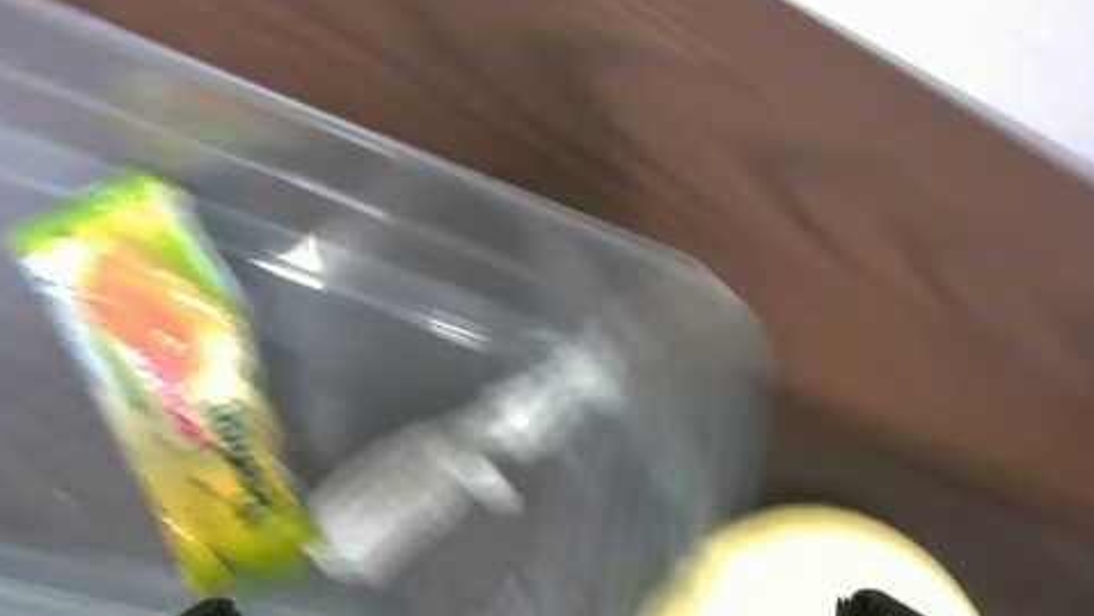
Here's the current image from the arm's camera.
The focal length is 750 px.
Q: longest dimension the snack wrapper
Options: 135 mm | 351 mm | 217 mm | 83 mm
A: 135 mm
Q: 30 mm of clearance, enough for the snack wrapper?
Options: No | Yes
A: No
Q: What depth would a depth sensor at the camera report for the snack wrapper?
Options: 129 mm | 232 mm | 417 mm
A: 232 mm
